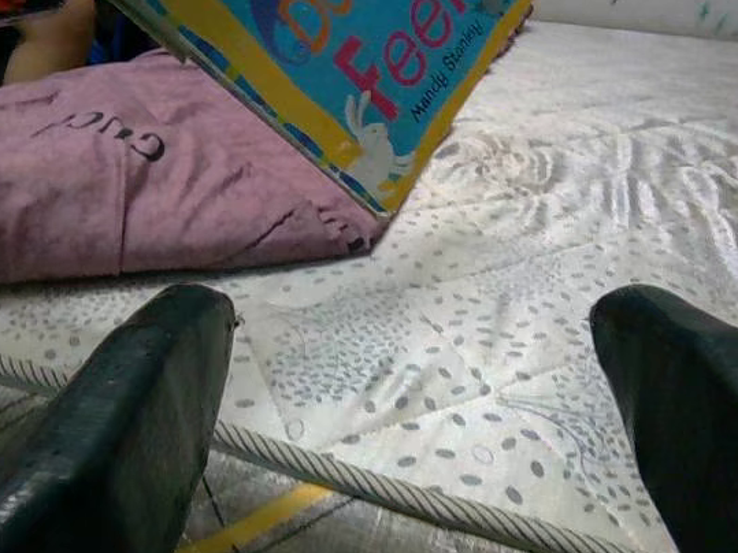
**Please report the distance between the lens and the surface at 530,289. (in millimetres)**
352

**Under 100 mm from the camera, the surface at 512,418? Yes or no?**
no

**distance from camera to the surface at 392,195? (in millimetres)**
283

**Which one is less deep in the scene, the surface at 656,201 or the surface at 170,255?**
surface at 170,255

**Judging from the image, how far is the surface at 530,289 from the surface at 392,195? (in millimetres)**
124

